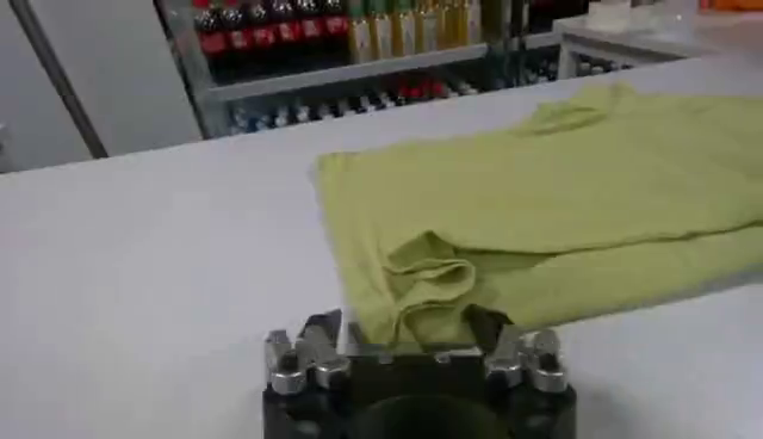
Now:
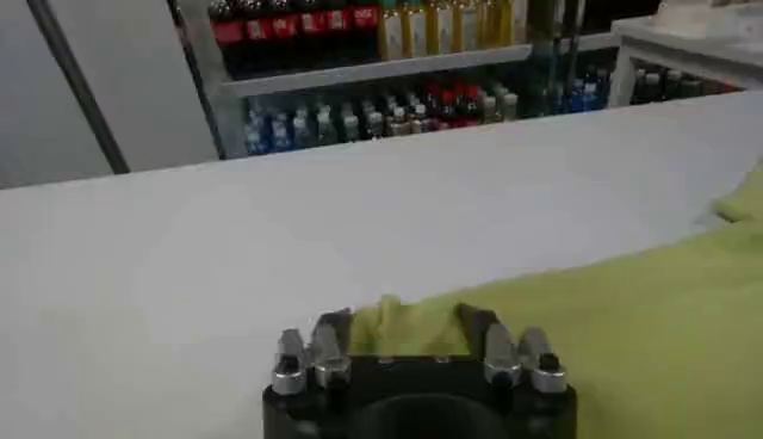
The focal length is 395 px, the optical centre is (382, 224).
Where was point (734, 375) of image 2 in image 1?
[558, 225]
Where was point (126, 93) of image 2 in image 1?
[116, 105]
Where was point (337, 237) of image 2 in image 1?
[312, 180]
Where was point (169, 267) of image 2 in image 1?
[188, 206]
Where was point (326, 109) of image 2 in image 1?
[304, 109]
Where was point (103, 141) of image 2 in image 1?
[94, 151]
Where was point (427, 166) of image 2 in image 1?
[382, 133]
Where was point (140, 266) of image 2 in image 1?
[165, 207]
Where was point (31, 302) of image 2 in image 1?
[88, 232]
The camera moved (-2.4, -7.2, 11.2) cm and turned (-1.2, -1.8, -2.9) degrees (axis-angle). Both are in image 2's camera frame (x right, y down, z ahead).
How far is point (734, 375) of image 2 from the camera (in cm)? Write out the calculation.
Same point in image 1: (558, 225)
Lens distortion: small
Without the rotation = (558, 225) rotated by (1.2, 1.8, 2.9) degrees = (573, 226)
Shift in x = 573 − 734 = -161 px
Pixels from centre = 573 − 382 = 191 px
Depth = (focal length × move right − pixels from centre × move ahead) / shift = (395 × (-2.4) − 191 × 11.2) / (-161) = (-948 − 2139.2) / (-161) = -3087.2 / (-161) = 19.2 cm
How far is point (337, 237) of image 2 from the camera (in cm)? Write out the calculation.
Same point in image 1: (312, 180)
Lens distortion: small
Without the rotation = (312, 180) rotated by (1.2, 1.8, 2.9) degrees = (327, 169)
Shift in y = 169 − 237 = -68 px
Pixels from centre = 169 − 224 = -55 px
Depth = (focal length × move down − pixels from centre × move ahead) / shift = (395 × (-7.2) − (-55) × 11.2) / (-68) = (-2844 − (-616)) / (-68) = -2228 / (-68) = 32.8 cm
